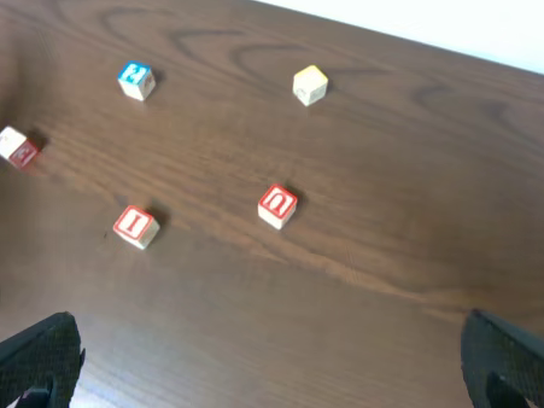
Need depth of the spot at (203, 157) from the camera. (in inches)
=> 17.9 in
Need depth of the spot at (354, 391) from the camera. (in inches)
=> 14.4 in
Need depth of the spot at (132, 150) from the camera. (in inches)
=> 18.0 in
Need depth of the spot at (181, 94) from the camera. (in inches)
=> 19.2 in
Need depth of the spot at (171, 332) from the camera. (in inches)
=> 15.0 in
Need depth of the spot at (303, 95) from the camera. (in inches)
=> 18.8 in
